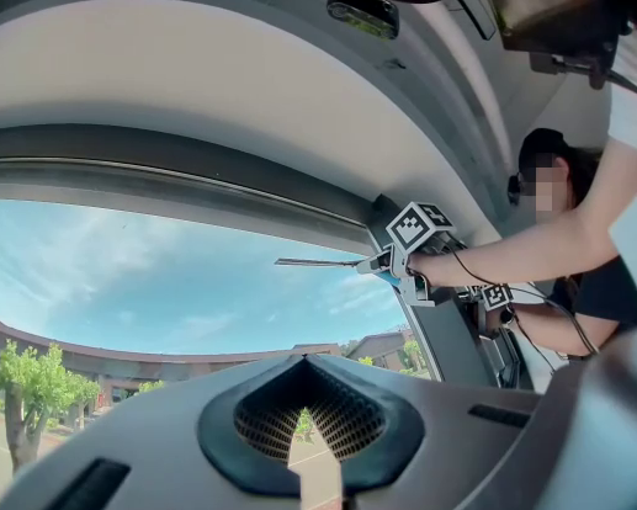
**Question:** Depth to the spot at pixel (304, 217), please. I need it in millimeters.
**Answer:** In this image, the depth of the spot at pixel (304, 217) is roughly 542 millimetres.

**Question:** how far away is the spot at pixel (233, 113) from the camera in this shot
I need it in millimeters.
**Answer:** The spot at pixel (233, 113) appears at a camera distance of 340 millimetres.

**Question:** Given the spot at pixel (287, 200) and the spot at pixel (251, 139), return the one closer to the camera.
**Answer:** Of the spot at pixel (287, 200) and the spot at pixel (251, 139), nearest the camera position is the spot at pixel (251, 139).

